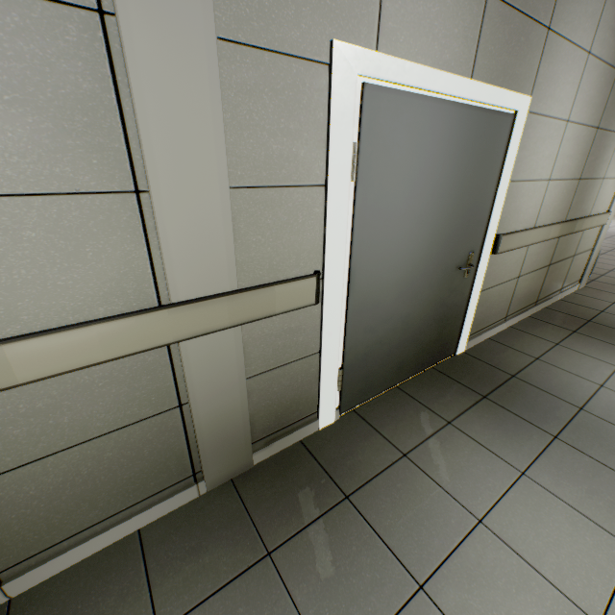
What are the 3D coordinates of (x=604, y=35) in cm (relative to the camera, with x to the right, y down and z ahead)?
(251, -230, 260)

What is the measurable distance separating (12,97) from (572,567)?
281 cm

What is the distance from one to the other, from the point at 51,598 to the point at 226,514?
76 cm

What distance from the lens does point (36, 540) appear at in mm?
1320

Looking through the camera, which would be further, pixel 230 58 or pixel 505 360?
pixel 505 360

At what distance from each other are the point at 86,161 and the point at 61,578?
179 centimetres

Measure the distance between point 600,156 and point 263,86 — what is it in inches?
168

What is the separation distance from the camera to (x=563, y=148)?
2898 mm

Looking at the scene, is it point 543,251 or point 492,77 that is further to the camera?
point 543,251

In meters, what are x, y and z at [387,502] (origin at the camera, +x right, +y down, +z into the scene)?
(0.45, 1.09, 1.73)

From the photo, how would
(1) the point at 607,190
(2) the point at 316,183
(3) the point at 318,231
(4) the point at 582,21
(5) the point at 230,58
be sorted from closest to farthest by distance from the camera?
(5) the point at 230,58, (2) the point at 316,183, (3) the point at 318,231, (4) the point at 582,21, (1) the point at 607,190

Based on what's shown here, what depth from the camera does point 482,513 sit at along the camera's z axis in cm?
168

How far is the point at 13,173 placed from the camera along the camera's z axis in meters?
0.90

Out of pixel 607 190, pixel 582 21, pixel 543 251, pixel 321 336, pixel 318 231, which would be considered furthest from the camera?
pixel 607 190

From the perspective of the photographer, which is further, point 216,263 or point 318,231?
point 318,231

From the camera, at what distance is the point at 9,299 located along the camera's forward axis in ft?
3.26

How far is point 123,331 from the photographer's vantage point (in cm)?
118

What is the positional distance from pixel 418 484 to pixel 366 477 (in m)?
0.30

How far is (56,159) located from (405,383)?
263 centimetres

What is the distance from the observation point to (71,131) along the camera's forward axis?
0.94m

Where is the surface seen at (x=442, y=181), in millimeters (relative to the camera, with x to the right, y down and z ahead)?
(885, -828, 2016)

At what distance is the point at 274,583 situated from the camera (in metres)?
1.38

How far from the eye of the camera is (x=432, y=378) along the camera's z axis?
9.04ft
